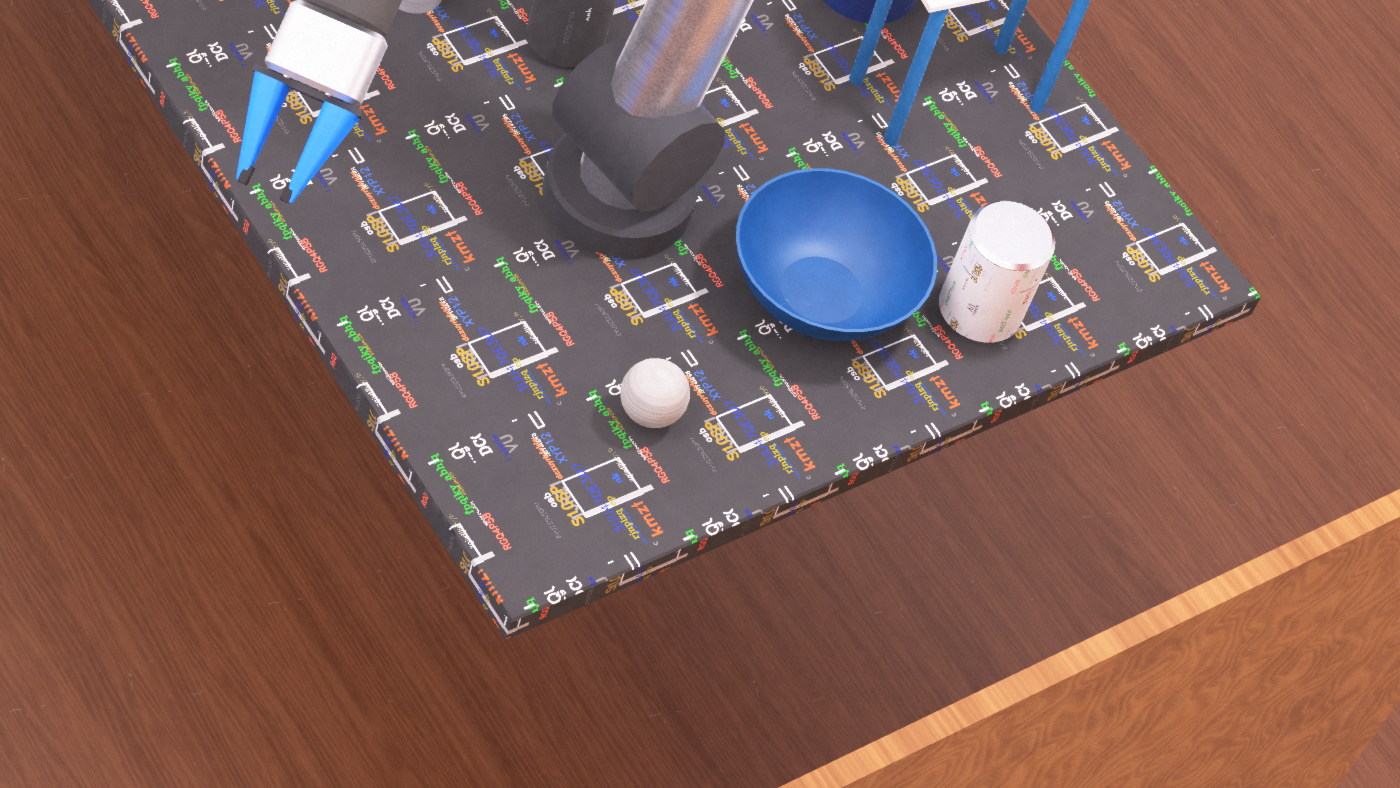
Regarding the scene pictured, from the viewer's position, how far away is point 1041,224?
2807mm

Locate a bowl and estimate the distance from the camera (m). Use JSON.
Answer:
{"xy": [835, 254], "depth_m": 2.881}

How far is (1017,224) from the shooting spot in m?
2.802

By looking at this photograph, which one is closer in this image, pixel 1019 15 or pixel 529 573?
pixel 529 573

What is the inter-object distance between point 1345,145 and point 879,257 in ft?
4.138

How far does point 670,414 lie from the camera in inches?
106.66

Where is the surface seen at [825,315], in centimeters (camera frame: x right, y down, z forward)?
(10.6, -6.6, 284.2)

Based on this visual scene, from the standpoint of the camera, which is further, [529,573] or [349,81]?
[529,573]

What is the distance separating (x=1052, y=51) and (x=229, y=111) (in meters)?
0.726

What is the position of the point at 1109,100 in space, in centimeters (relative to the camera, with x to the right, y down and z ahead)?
(48.0, -34.4, 393.1)

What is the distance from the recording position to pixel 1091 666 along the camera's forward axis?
7.954 ft

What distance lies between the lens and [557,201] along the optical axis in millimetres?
2823

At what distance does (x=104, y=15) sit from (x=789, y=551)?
37.92 inches

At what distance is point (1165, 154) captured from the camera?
3899mm

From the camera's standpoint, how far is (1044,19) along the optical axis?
13.083ft

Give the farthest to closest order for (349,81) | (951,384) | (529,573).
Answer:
(951,384)
(529,573)
(349,81)

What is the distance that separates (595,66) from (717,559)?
0.815 meters

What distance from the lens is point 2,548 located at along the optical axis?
3.283m
